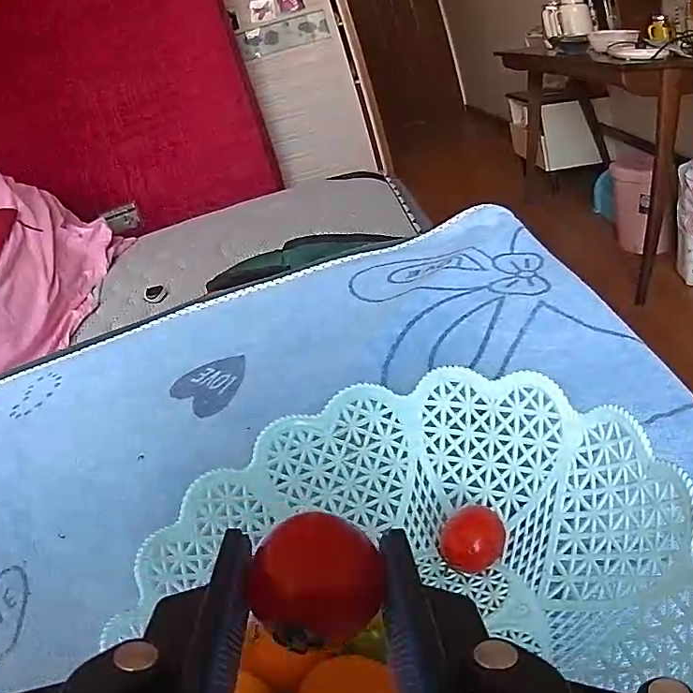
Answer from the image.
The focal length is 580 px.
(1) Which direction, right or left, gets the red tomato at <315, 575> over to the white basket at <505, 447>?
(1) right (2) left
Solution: 1
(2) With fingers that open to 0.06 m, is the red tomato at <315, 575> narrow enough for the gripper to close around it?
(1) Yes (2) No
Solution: 1
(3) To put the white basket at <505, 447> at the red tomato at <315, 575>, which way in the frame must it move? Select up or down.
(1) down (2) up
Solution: 1
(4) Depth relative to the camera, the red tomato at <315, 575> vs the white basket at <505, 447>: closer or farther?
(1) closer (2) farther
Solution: 1
